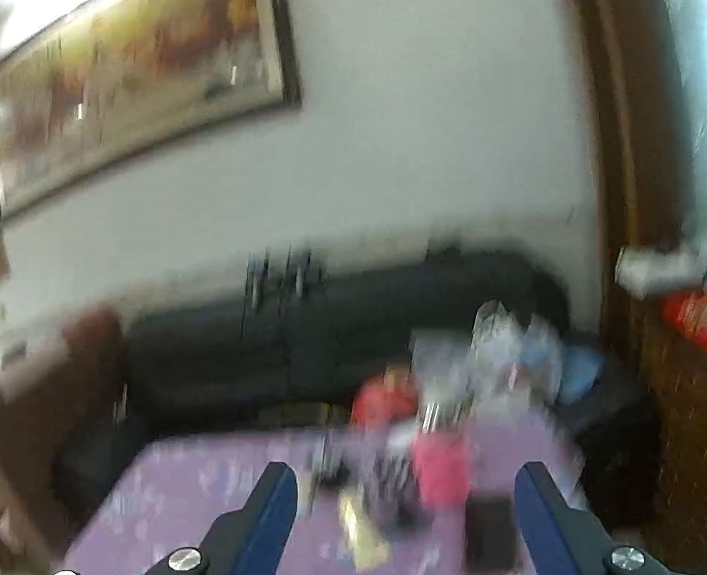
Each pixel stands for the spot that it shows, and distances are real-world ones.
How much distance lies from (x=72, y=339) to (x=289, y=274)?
39.99 inches

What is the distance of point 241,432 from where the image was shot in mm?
1640

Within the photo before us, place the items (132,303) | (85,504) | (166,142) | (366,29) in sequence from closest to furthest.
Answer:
(85,504)
(366,29)
(166,142)
(132,303)

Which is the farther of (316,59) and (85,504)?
(316,59)

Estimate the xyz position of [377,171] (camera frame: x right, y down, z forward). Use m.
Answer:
(0.088, -0.468, 1.746)

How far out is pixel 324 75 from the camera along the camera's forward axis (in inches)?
65.54

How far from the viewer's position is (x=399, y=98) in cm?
165.9

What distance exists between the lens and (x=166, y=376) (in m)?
1.765

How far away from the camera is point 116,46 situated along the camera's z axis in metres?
1.674

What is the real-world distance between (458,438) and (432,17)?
164.9 centimetres

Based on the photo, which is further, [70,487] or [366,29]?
[366,29]

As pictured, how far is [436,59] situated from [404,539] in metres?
1.671

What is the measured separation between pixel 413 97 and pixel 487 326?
3.097 ft

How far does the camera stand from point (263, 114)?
172.7cm

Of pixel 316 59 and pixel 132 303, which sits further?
pixel 132 303

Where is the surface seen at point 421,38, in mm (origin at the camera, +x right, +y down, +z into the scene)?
(239, -1016, 1584)

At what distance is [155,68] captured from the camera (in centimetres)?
169.3

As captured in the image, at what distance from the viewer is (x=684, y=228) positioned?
114.9cm

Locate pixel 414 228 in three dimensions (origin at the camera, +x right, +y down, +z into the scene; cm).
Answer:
(24.3, -24.3, 179.2)

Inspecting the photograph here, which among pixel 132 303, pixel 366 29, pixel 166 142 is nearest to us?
pixel 366 29

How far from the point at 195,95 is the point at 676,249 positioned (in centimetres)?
193.0

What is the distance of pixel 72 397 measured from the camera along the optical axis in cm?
155.9

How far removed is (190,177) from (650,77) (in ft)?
5.881
